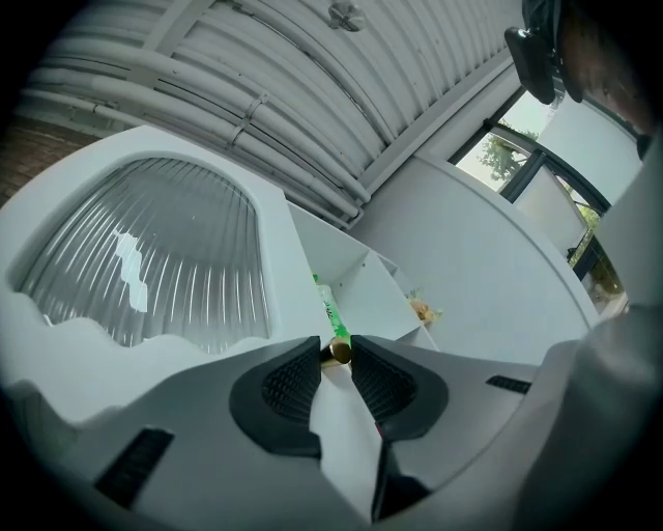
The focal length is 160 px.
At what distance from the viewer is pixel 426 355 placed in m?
0.06

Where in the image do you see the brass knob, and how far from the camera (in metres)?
[338, 356], 0.099 metres

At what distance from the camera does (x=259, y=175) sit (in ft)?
2.54

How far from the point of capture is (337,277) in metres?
0.63

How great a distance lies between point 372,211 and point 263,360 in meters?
1.45

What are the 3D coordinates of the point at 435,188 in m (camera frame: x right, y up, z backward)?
(0.792, 0.572, -1.008)

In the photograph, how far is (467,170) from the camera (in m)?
1.12

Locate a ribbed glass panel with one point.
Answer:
(144,260)

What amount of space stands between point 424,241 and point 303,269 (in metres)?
1.09

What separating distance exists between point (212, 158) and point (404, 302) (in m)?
0.58

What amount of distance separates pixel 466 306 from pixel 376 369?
1.02 metres

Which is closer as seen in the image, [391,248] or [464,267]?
[464,267]

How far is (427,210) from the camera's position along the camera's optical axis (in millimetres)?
1025

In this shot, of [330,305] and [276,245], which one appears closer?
[276,245]

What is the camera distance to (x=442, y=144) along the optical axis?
1.05 meters

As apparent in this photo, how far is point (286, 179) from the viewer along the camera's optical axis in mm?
873

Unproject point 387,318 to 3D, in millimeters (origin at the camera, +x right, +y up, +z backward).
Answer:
(181, -182, -477)

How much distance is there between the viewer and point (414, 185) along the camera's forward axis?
1133mm

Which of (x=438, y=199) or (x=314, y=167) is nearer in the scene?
(x=438, y=199)
